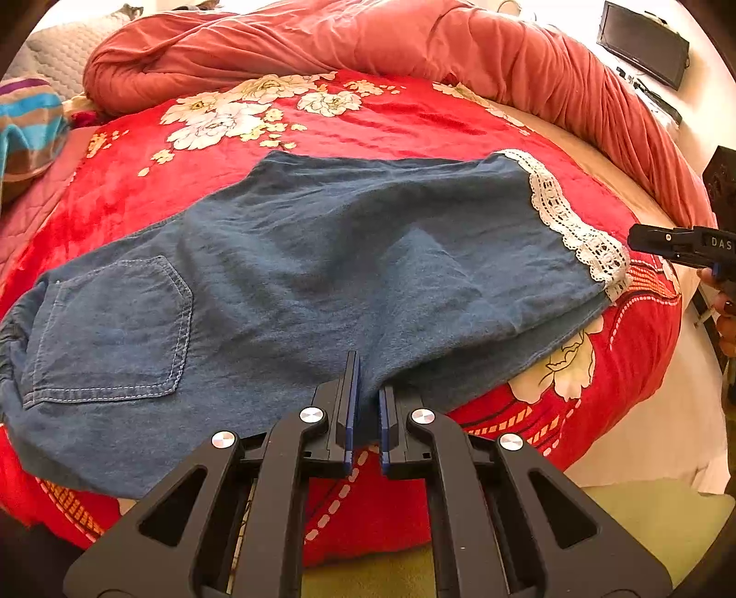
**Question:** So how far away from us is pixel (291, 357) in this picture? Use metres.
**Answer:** Maybe 0.125 metres.

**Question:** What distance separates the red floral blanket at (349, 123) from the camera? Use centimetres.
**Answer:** The camera is 32.9 centimetres from the red floral blanket at (349, 123).

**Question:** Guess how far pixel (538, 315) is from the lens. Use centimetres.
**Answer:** Close to 15.1 centimetres.

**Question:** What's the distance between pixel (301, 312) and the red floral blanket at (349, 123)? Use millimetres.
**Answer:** approx 303 millimetres

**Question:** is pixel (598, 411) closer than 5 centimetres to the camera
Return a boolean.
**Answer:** False

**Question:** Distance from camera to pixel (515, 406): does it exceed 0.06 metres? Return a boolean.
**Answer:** True

